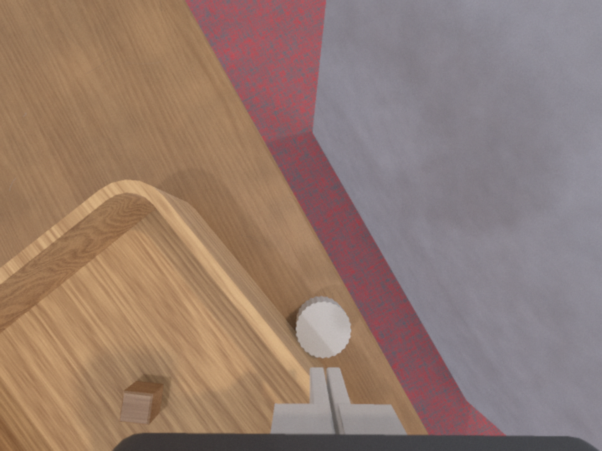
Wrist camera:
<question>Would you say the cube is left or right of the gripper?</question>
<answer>Left, judging by the image.</answer>
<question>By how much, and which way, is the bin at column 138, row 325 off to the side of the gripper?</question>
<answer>Best guess: 11.5 centimeters to the left.</answer>
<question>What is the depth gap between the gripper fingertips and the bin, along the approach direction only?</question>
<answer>That'd be 9.4 centimeters.</answer>
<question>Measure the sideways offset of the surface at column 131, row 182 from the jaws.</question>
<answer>I'd say 9.7 centimeters to the left.</answer>
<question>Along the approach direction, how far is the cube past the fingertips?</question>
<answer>7.4 centimeters from the fingertips.</answer>
